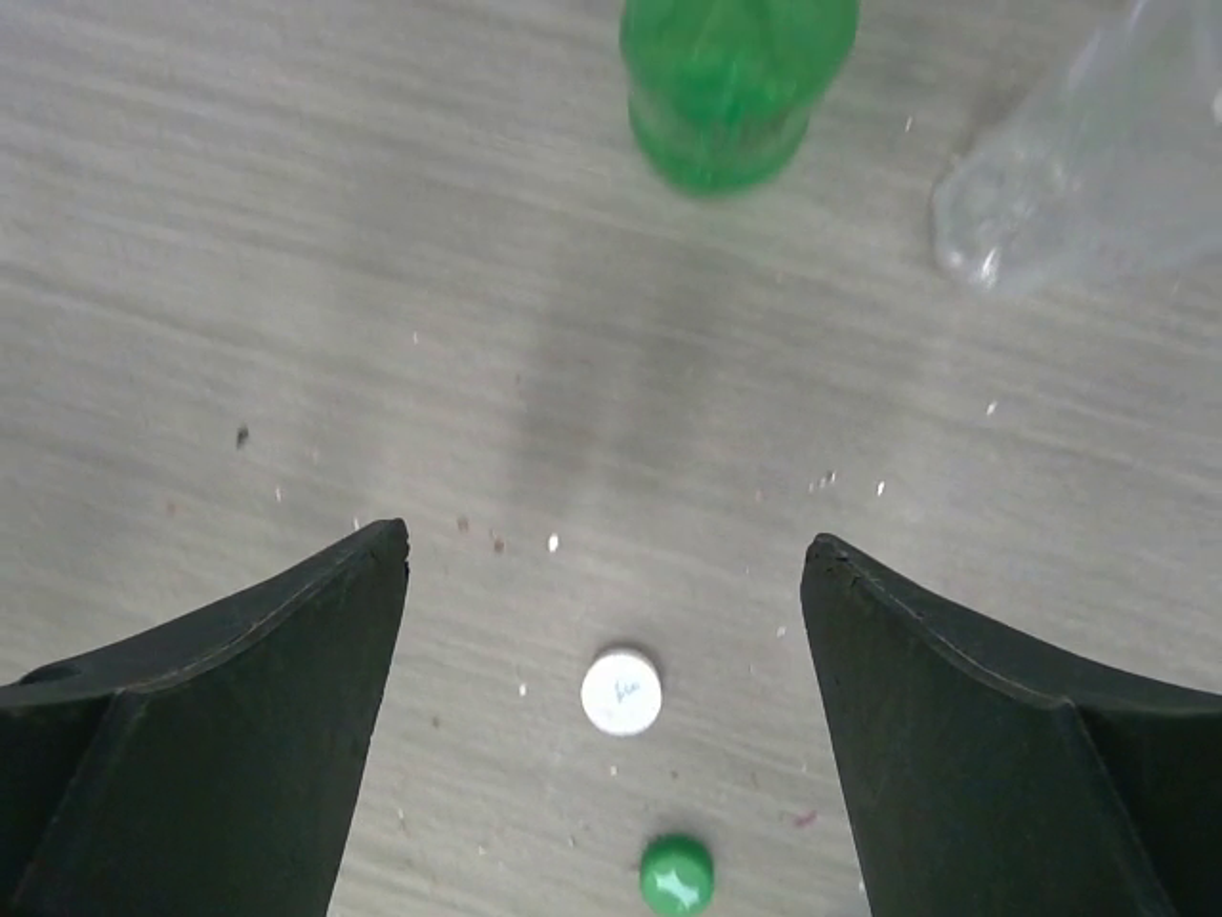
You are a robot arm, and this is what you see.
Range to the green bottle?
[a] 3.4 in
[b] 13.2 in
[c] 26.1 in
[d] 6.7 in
d

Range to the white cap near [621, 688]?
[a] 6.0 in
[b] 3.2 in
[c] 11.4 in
c

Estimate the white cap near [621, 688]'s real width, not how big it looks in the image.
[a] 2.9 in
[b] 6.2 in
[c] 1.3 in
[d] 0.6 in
c

